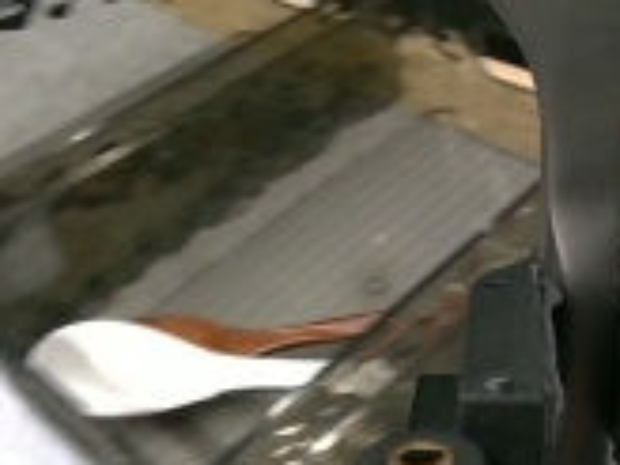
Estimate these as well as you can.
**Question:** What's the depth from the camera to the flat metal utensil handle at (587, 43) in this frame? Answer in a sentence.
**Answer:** The flat metal utensil handle at (587, 43) lies at roughly 3.3 inches from the camera.

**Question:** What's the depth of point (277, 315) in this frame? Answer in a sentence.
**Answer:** Point (277, 315) lies at roughly 14.3 inches from the camera.

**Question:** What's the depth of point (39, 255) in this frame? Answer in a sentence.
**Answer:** Point (39, 255) lies at roughly 14.5 inches from the camera.

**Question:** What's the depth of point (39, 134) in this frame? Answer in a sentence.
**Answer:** Point (39, 134) lies at roughly 20.3 inches from the camera.

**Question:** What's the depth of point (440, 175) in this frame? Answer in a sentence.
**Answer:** Point (440, 175) lies at roughly 16.3 inches from the camera.

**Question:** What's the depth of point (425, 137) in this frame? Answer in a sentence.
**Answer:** Point (425, 137) lies at roughly 17.3 inches from the camera.

